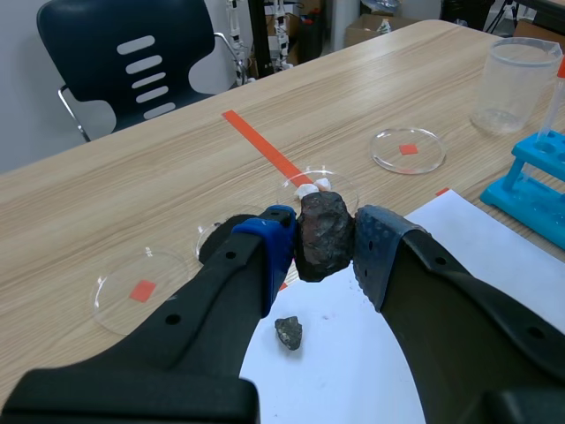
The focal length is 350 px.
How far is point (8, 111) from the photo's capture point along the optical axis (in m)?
0.892

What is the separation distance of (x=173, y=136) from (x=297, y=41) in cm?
190.6

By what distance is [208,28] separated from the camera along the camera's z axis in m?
1.017

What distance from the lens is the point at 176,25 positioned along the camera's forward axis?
965mm

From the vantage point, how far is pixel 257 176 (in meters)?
0.426

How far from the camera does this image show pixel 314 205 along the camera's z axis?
14.5 cm

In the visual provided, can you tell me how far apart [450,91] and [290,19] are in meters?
1.777

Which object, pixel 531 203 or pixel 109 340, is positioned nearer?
pixel 109 340

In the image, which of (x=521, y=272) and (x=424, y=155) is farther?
(x=424, y=155)

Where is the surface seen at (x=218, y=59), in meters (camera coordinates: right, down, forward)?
(-0.350, -0.830, 1.805)

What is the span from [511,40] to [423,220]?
0.265 m

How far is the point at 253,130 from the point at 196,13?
0.687m

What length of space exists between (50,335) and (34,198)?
8.33 inches

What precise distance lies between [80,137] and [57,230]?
824 millimetres

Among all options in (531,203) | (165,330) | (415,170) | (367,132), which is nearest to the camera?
(165,330)

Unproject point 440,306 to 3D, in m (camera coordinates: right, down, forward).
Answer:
(0.041, 0.024, 0.092)

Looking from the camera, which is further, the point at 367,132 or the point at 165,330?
the point at 367,132

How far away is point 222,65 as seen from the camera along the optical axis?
1.849 m

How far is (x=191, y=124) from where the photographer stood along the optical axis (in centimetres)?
52.1

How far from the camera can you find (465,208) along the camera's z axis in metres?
0.363

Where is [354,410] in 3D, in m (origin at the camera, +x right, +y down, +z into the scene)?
(0.048, 0.135, 0.242)

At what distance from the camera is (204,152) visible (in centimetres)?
47.0

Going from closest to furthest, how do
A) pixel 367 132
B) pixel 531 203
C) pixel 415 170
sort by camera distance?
pixel 531 203
pixel 415 170
pixel 367 132
